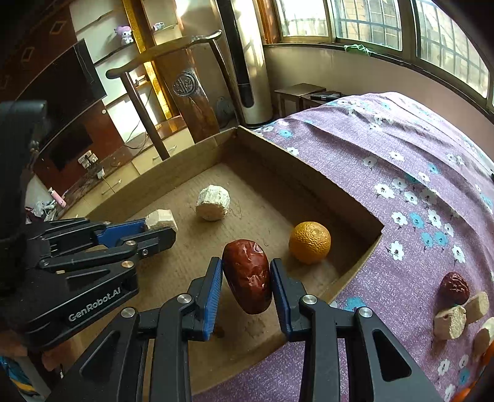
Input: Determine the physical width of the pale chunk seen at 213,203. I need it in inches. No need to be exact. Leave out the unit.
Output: 1
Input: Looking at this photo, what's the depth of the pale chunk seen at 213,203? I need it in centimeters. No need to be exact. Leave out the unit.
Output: 16
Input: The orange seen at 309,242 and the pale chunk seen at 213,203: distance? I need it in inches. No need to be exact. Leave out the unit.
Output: 3
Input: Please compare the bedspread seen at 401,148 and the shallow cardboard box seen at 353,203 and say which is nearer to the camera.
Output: shallow cardboard box
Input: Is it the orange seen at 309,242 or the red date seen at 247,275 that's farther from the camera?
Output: orange
